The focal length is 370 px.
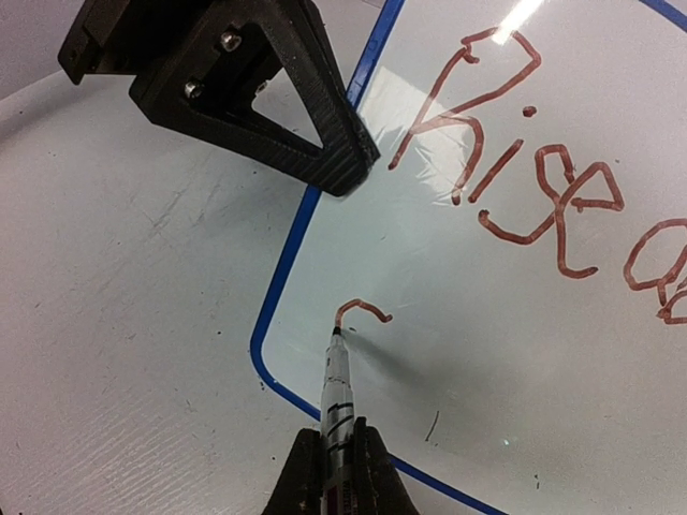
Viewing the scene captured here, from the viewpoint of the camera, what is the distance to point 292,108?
1.131 ft

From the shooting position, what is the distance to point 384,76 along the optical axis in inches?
4.43

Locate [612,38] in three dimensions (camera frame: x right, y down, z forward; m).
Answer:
(0.089, -0.071, 0.082)

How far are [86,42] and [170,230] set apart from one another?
16.8cm

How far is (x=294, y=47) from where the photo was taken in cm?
10.2

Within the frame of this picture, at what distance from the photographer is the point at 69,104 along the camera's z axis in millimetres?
325

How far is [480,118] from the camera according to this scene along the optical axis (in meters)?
0.105

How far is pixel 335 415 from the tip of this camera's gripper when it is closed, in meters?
0.008

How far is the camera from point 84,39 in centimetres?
8.5

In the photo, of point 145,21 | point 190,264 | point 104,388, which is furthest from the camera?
point 190,264

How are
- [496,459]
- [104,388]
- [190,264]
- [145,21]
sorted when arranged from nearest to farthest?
[145,21] < [496,459] < [104,388] < [190,264]

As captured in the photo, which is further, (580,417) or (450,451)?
(450,451)

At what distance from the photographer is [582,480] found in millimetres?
113

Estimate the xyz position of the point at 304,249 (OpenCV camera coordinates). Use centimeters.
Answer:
(-1.2, -0.3, 13.9)

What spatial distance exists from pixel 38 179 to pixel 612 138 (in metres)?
0.395

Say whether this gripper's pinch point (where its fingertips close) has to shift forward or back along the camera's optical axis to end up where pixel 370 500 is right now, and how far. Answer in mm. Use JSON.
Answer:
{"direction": "back", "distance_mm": 32}

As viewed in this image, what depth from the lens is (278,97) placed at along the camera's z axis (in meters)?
0.359

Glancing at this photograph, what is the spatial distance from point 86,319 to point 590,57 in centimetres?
28.2

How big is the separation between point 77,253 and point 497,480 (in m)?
0.287

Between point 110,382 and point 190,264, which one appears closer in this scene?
point 110,382

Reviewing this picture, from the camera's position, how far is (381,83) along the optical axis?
114mm

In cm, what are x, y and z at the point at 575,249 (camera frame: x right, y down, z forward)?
(7.7, -0.3, 10.2)

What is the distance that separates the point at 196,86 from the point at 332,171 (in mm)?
55

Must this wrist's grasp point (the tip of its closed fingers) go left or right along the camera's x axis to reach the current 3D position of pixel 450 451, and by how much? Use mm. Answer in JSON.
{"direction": "right", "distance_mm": 45}

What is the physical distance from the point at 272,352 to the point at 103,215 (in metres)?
0.186

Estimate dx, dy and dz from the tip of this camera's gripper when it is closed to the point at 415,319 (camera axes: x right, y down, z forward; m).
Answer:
(0.026, -0.030, 0.034)
